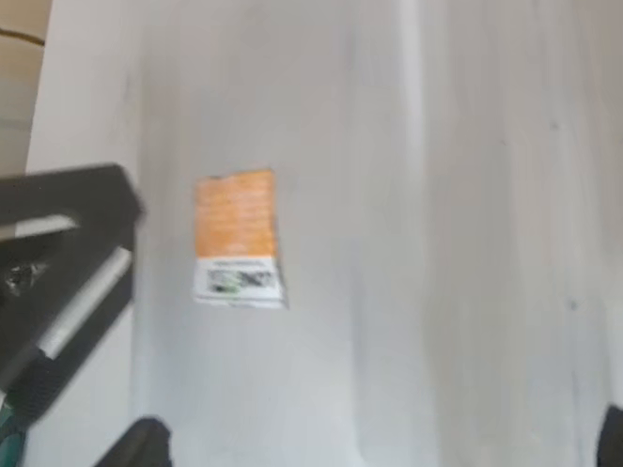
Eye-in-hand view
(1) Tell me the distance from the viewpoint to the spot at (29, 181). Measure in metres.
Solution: 0.167m
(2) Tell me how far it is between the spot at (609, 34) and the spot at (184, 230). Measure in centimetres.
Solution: 12.9cm
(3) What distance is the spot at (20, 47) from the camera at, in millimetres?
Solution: 556mm
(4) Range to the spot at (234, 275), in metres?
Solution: 0.162m
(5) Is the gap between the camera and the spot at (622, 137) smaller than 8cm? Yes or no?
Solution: no
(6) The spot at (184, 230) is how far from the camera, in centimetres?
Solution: 17.9cm
